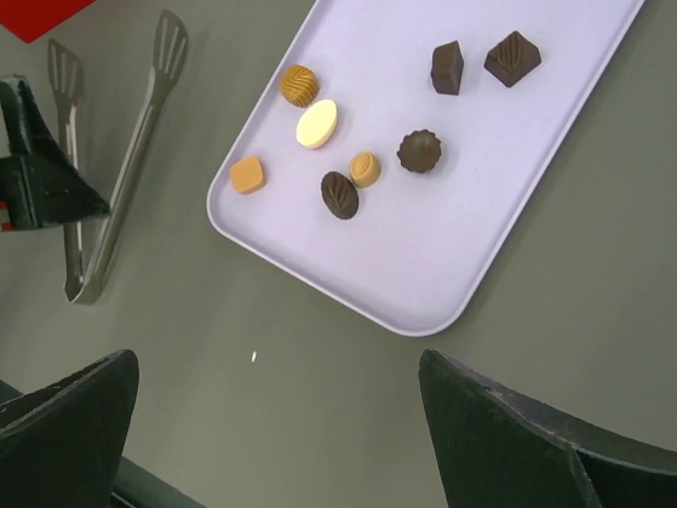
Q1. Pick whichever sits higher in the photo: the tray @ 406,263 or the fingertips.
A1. the tray @ 406,263

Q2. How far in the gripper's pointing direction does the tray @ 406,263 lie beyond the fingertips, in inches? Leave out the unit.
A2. 5.8

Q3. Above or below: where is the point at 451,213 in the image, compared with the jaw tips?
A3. above

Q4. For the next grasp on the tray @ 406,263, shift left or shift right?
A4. right

